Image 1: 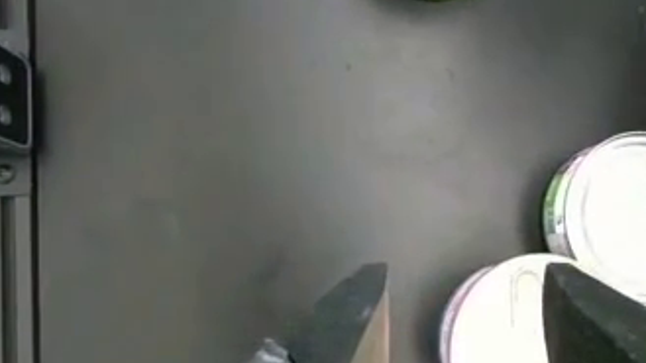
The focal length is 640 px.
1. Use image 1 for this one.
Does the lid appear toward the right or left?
right
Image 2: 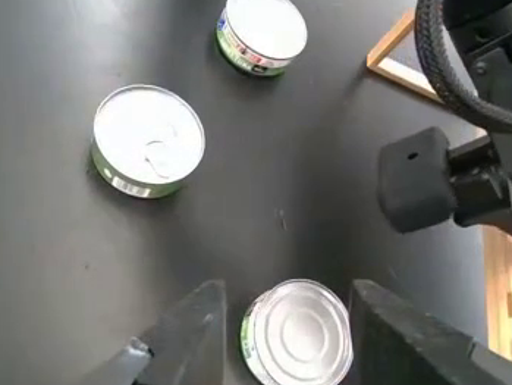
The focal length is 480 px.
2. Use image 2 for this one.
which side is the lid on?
left
